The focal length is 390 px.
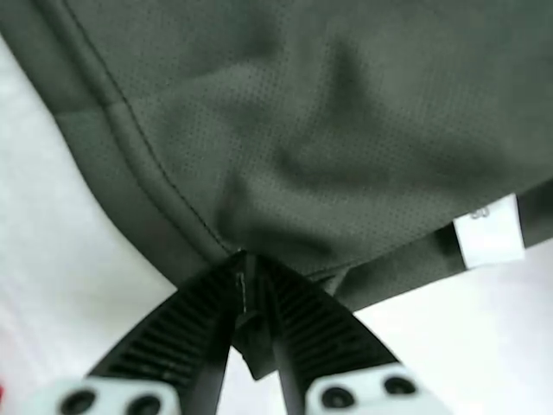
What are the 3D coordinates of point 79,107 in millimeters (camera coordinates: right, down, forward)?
(-52, -26, 103)

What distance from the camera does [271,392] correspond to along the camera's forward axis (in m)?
0.14

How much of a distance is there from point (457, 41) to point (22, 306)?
0.15 metres

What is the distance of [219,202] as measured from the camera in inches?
4.40

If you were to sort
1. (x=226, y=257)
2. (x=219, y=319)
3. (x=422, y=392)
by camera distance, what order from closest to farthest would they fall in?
1. (x=422, y=392)
2. (x=219, y=319)
3. (x=226, y=257)

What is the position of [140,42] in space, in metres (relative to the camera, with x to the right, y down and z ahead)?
(-0.034, -0.042, 0.099)

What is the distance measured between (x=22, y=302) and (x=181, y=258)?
0.06m

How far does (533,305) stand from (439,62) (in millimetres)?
83

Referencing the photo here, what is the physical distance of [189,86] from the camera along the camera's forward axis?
0.332 ft

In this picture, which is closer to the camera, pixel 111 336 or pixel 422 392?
pixel 422 392

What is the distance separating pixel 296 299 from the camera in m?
0.10

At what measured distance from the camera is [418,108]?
9.8 cm

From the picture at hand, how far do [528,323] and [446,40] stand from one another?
93mm

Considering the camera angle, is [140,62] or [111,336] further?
[111,336]

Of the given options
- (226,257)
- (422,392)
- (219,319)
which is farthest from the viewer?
(226,257)

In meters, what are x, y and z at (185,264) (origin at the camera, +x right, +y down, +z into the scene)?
(-0.028, 0.017, 0.121)

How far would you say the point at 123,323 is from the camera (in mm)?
130

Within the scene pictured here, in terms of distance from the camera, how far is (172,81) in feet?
0.33

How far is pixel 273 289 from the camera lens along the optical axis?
0.340 feet

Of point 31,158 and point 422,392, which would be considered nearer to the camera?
point 422,392

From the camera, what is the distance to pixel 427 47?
0.10 metres

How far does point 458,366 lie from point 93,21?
150 millimetres
